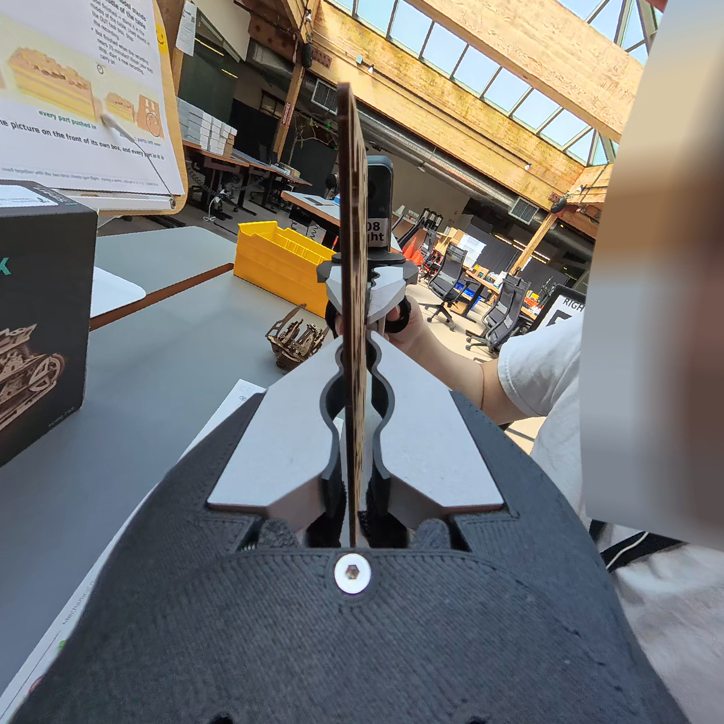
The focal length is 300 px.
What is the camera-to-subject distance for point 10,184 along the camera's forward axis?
0.536 ft

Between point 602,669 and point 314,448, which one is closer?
point 602,669

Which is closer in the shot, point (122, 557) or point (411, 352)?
point (122, 557)

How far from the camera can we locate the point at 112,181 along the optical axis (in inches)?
11.96

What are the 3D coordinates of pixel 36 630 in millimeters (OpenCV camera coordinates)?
(-167, 138, 156)

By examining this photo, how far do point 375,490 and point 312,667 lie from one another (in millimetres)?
38

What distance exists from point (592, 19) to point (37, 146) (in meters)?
7.132

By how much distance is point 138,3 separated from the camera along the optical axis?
0.312 meters

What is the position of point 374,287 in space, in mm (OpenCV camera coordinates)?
(9, -52, 212)

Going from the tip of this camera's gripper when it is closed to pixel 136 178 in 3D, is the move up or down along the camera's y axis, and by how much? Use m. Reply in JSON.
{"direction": "up", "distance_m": 0.187}

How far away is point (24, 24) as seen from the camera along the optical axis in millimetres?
223

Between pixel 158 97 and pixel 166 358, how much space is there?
30.5 cm

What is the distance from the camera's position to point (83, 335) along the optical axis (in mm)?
224

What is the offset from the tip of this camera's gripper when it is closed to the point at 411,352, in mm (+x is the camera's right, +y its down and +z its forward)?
(64, 2, 234)

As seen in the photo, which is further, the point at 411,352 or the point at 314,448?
the point at 411,352

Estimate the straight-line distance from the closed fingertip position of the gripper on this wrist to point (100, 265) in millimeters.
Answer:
504

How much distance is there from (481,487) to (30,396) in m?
0.278

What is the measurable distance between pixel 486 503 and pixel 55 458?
0.299m

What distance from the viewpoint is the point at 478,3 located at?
3157 mm

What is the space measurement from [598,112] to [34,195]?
5.227m

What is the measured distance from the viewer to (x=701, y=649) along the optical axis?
22.0 centimetres

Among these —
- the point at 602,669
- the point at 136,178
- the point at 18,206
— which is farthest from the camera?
the point at 136,178

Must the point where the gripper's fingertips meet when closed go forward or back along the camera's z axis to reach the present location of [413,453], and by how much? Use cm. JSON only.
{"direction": "back", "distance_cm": 7.8}

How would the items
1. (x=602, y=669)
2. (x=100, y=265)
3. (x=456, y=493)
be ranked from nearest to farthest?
(x=602, y=669)
(x=456, y=493)
(x=100, y=265)

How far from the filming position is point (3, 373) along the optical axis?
0.567ft

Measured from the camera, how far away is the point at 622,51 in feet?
10.689

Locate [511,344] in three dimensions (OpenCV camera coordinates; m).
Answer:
(0.229, -0.027, 0.464)
